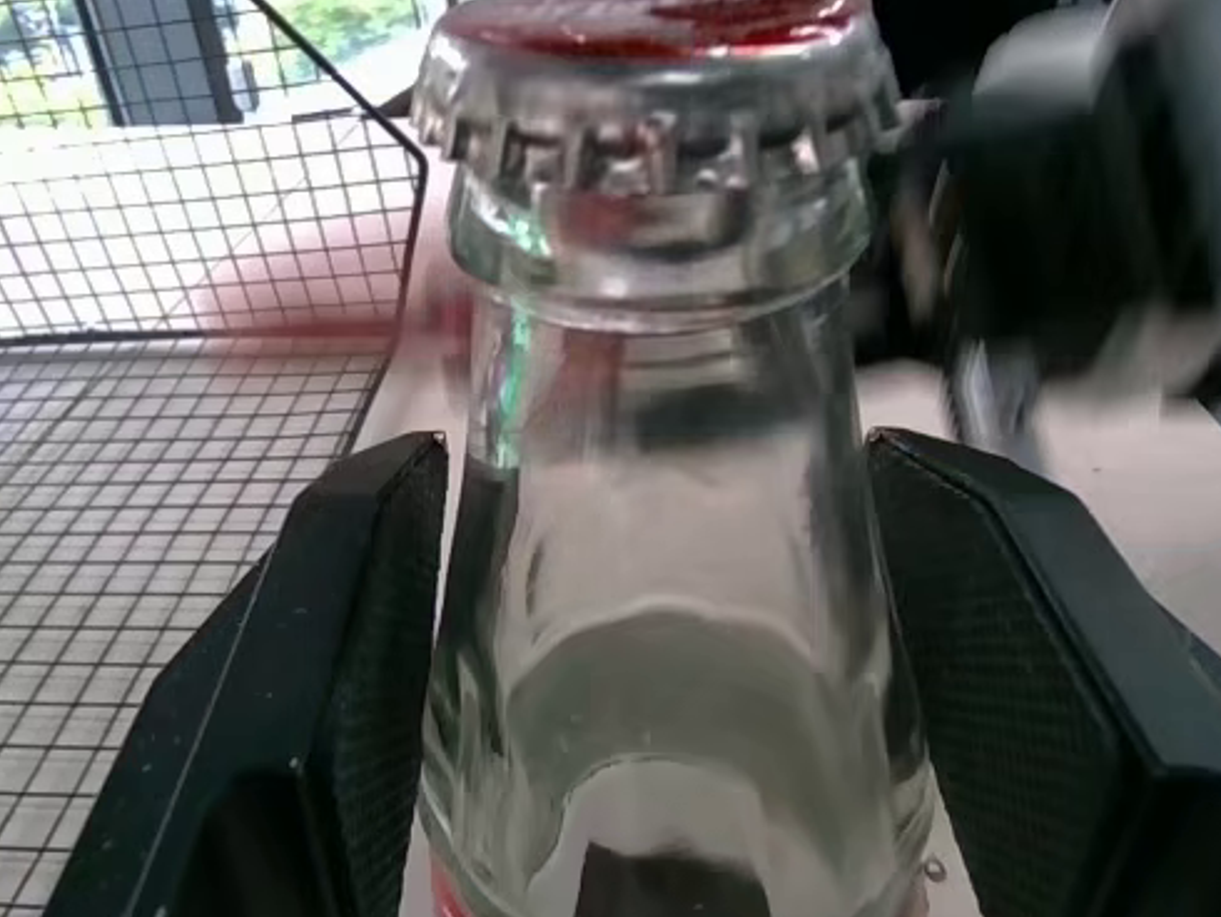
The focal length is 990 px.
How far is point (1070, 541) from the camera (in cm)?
7.3
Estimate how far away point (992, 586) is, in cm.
7.2
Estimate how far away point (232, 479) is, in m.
0.317
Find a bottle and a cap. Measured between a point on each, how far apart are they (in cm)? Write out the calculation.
Bottle: pixel (711, 195), depth ≈ 7.3 cm
Cap: pixel (661, 133), depth ≈ 7.0 cm
Difference across the image ≈ 0.6 cm
Depth difference = 7.3 − 7.0 = 0.3 cm
Distance = √(difference across the image² + depth difference²) = √(0.6² + 0.3²) = 0.7 cm
